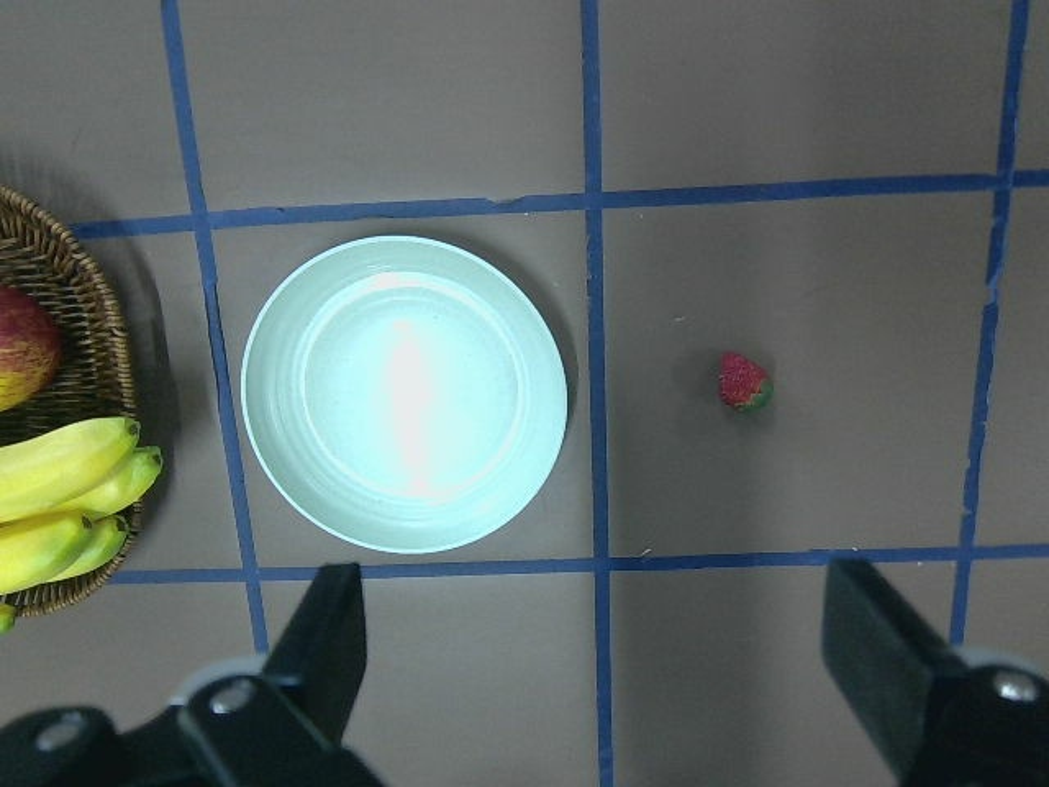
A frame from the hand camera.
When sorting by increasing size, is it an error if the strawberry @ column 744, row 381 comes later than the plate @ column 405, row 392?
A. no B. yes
B. yes
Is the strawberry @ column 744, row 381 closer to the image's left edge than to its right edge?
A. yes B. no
B. no
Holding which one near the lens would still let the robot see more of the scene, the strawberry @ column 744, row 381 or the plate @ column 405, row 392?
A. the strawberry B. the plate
A. the strawberry
